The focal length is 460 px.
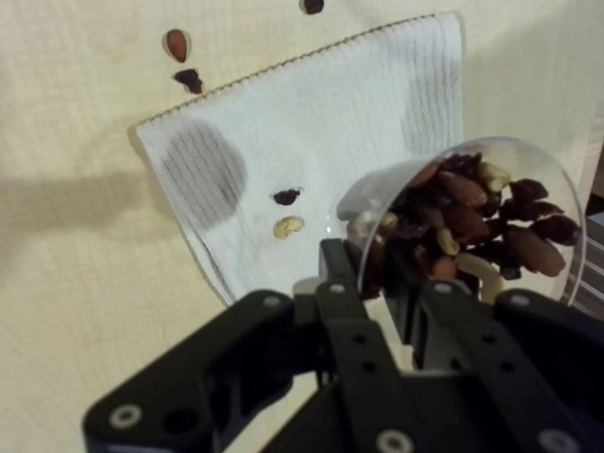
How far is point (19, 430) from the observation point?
0.428 metres

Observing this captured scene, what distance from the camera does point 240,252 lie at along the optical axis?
36.1 cm

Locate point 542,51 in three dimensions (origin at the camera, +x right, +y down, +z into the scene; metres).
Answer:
(0.182, -0.133, 0.359)

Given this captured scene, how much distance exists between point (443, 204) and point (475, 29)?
0.224 meters

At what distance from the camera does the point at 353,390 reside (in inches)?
3.24

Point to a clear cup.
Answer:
(574, 216)

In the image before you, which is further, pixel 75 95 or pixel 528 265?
pixel 75 95

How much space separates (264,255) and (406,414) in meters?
0.301

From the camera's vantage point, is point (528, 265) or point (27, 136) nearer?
point (528, 265)

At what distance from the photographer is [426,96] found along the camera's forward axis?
341 mm

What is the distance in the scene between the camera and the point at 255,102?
0.308m

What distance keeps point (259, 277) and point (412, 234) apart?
0.230 metres

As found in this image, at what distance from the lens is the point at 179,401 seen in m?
0.086

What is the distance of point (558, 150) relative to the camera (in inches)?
16.41

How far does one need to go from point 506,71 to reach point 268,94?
0.615 feet

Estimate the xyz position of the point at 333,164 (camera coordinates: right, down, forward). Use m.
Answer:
(0.023, -0.047, 0.347)

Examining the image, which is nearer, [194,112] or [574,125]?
[194,112]

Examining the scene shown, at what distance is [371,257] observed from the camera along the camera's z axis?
15.7 cm
